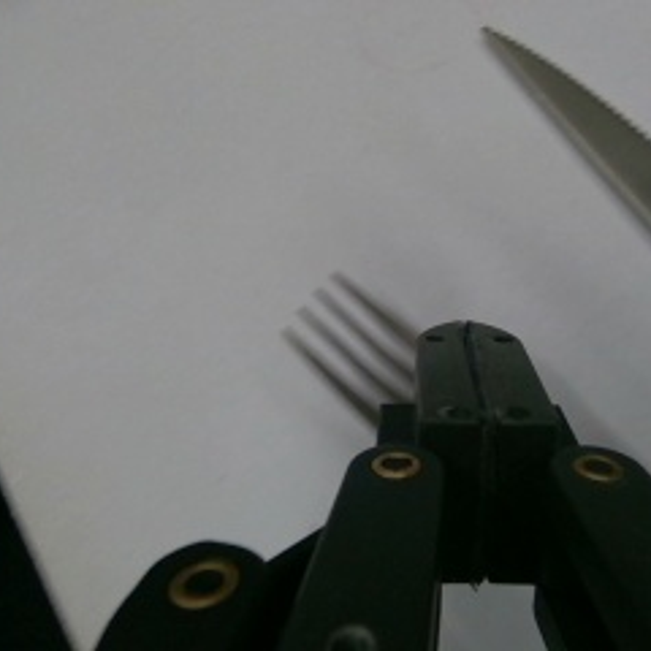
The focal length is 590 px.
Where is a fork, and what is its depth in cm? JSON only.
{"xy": [378, 359], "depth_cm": 14.0}
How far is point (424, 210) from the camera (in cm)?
15.8
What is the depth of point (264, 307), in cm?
15.1
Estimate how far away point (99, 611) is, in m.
0.122
